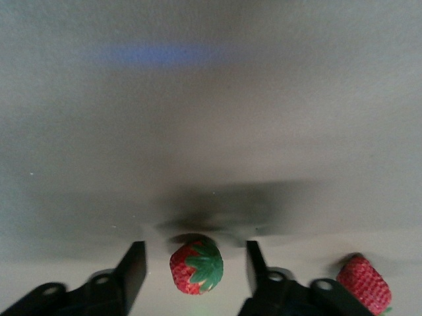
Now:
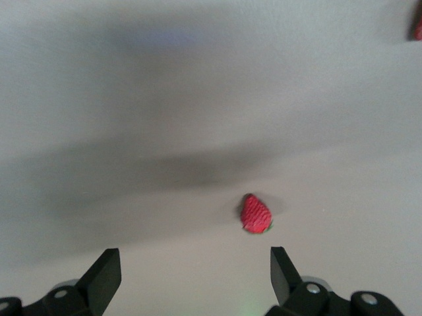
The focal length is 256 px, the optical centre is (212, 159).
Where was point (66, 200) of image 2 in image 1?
[82, 229]
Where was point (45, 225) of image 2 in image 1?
[51, 251]
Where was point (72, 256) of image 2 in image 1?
hidden
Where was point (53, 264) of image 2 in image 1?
hidden
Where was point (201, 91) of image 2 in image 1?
[352, 107]
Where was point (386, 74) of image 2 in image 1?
out of view
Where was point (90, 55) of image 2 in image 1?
[153, 11]
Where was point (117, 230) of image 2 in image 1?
[150, 267]
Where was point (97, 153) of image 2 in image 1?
[137, 180]
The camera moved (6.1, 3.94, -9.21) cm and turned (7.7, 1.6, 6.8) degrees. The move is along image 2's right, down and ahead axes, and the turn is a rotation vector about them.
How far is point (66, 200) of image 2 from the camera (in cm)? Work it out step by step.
In image 1: (82, 229)
Lens distortion: small
With the camera's turn undone = (82, 229) rotated by (-7.7, -1.6, -6.8) degrees = (78, 286)
Parallax in y = 286 - 200 = 86 px
Pixels from centre = 286 - 159 = 127 px
Depth = (focal length · move down - pixels from centre · move ahead) / parallax = (256 · 3.94 - 127 · (-9.21)) / 86 = (1008.64 - (-1169.67)) / 86 = 2178.31 / 86 = 25.3 cm
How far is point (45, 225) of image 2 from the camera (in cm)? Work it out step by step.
In image 1: (51, 251)
Lens distortion: small
With the camera's turn undone = (51, 251) rotated by (-7.7, -1.6, -6.8) degrees = (45, 315)
Parallax in y = 315 - 225 = 90 px
Pixels from centre = 315 - 159 = 156 px
Depth = (focal length · move down - pixels from centre · move ahead) / parallax = (256 · 3.94 - 156 · (-9.21)) / 90 = (1008.64 - (-1436.76)) / 90 = 2445.4 / 90 = 27.2 cm
